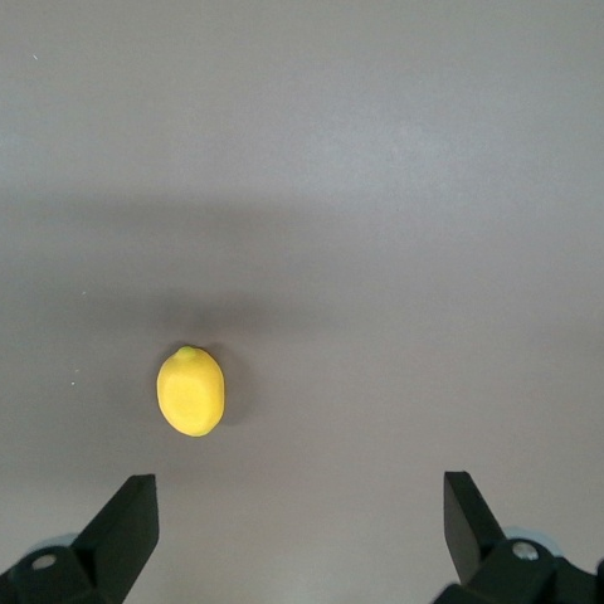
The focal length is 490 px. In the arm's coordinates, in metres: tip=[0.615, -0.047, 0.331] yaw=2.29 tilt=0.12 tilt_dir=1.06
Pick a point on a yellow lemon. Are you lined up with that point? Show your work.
Yellow lemon: at (191, 376)
Going straight down, the gripper lands at: (305, 290)
Error right in the picture: about -0.105 m
Error up in the picture: about -0.070 m
Picture right, in the arm's axes = (cos(yaw), sin(yaw)) = (cos(2.29), sin(2.29)) = (-0.659, 0.752)
Picture up, in the arm's axes = (-sin(yaw), cos(yaw)) = (-0.752, -0.659)
Move = error right * picture right + error up * picture up = -0.105 * (-0.659, 0.752) + (-0.070) * (-0.752, -0.659) = (0.122, -0.033) m
Target = tip + move = (0.615, -0.047) + (0.122, -0.033) = (0.737, -0.080) m
Length of the move = sqrt(0.122^2 + (-0.033)^2) = 0.126 m
Lined up (within 0.02 m)? 0.126 >= 0.02, so no
